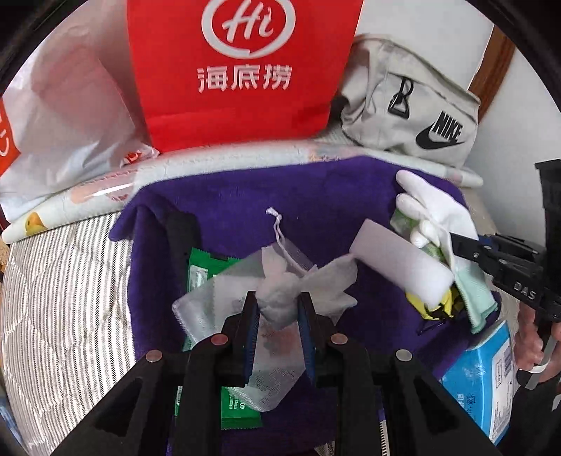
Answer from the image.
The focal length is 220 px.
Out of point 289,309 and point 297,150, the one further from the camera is point 297,150.
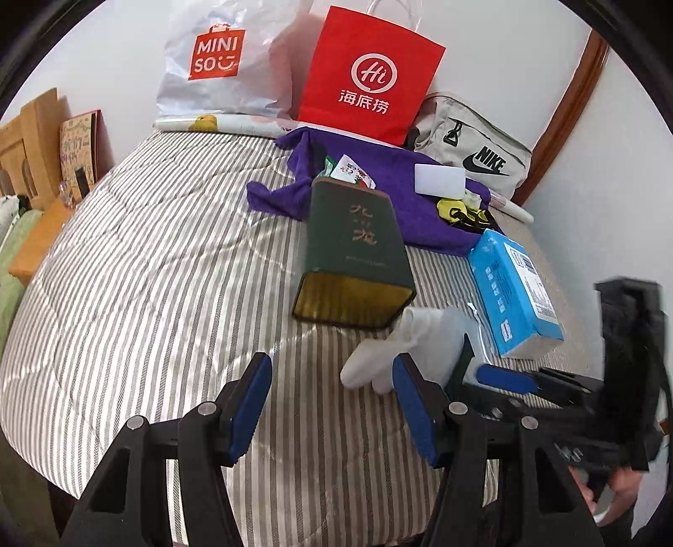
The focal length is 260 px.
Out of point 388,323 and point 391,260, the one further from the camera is point 388,323.
